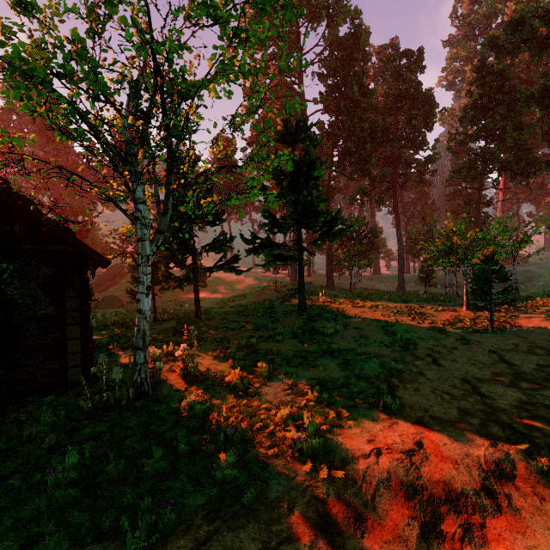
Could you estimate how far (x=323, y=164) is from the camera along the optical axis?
15.3 m

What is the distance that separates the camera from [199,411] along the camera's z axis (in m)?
5.94

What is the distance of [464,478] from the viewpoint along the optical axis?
4.28 m

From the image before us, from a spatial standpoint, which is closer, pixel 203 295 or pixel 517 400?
pixel 517 400

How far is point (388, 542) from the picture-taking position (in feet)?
11.6

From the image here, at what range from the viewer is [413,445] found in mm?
4910

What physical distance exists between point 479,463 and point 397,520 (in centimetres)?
187

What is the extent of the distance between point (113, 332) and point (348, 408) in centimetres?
1378

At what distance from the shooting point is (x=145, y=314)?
22.5ft

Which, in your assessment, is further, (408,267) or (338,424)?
(408,267)

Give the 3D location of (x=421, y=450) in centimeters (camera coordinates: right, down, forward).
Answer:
(254, 305, 477)

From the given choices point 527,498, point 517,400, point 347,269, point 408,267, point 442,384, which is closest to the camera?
point 527,498

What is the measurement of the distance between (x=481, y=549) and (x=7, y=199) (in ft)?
35.8

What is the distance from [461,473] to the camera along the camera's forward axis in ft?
14.3

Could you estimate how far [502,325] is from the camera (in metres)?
13.0

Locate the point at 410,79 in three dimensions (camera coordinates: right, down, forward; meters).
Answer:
(16.55, -23.91, 33.62)

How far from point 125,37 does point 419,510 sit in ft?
24.7

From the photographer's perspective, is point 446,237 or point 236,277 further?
point 236,277

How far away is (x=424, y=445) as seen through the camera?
4910 mm

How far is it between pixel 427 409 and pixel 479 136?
3271cm

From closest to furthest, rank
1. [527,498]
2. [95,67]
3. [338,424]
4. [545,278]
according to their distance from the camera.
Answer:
[95,67] → [527,498] → [338,424] → [545,278]

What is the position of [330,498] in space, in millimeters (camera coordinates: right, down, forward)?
(795, 3198, 3943)

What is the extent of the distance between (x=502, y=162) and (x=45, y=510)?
1428 inches
